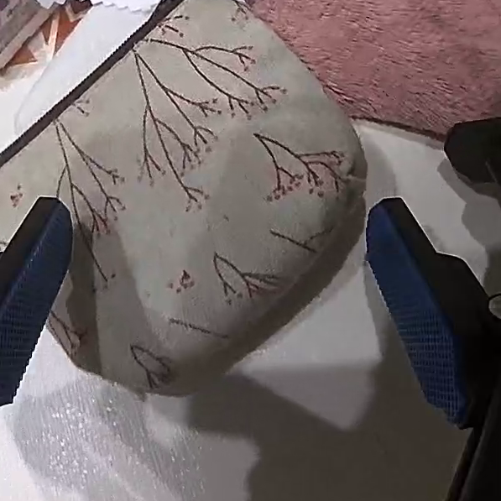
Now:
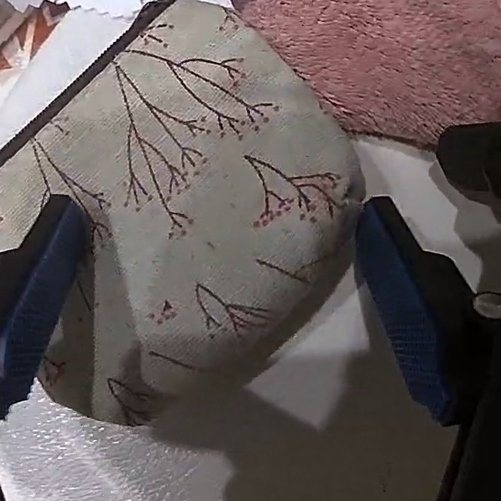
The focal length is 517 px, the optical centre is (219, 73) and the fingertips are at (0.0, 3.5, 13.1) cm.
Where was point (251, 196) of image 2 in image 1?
[262, 172]
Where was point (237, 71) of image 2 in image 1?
[247, 58]
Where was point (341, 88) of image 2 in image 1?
[342, 77]
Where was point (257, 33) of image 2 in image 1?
[266, 24]
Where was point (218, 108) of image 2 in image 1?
[229, 91]
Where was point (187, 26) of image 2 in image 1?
[201, 17]
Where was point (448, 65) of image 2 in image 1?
[441, 57]
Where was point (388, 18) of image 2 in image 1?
[386, 14]
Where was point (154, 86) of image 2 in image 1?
[170, 71]
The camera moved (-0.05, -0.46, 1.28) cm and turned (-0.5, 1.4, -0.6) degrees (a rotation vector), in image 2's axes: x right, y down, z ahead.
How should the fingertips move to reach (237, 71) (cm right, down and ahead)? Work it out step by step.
Match in image 1: (247, 58)
Lens distortion: small
Without the rotation = (247, 58) rotated by (0.5, -1.4, 0.6) degrees = (235, 54)
Shift in y = 54 − 71 = -17 px
Pixels from centre = 54 − 73 = -19 px
Depth = (focal length × move down − pixels from centre × move ahead) ÷ shift = (517 × (-0.46) − (-19) × 1.28) ÷ (-17) = (-237.82 − (-24.32)) ÷ (-17) = -213.5 ÷ (-17) = 12.6 cm
Right of the camera = (x − centre x) × depth ÷ focal length = (237 − 219) × 12.6 ÷ 517 = 0.4 cm
Down from the camera = (y − centre y) × depth ÷ focal length = (71 − 73) × 12.6 ÷ 517 = 0.0 cm
Offset = (right, down, depth) − fingertips = (0.4, 0.0, 12.6) − (0.0, 3.5, 13.1) = (0.4, -3.5, -0.5) cm
Between the fingers? no
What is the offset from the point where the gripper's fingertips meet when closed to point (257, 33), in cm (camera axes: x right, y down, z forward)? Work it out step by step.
Match in image 1: (266, 24)
Lens distortion: small
Without the rotation = (266, 24) rotated by (0.5, -1.4, 0.6) degrees = (254, 20)
Shift in y = 20 − 33 = -13 px
Pixels from centre = 20 − 73 = -53 px
Depth = (focal length × move down − pixels from centre × move ahead) ÷ shift = (517 × (-0.46) − (-53) × 1.28) ÷ (-13) = (-237.82 − (-67.84)) ÷ (-13) = -169.98 ÷ (-13) = 13.1 cm
Right of the camera = (x − centre x) × depth ÷ focal length = (257 − 219) × 13.1 ÷ 517 = 1.0 cm
Down from the camera = (y − centre y) × depth ÷ focal length = (33 − 73) × 13.1 ÷ 517 = -1.0 cm
Offset = (right, down, depth) − fingertips = (1.0, -1.0, 13.1) − (0.0, 3.5, 13.1) = (1.0, -4.5, 0.0) cm
Between the fingers? no
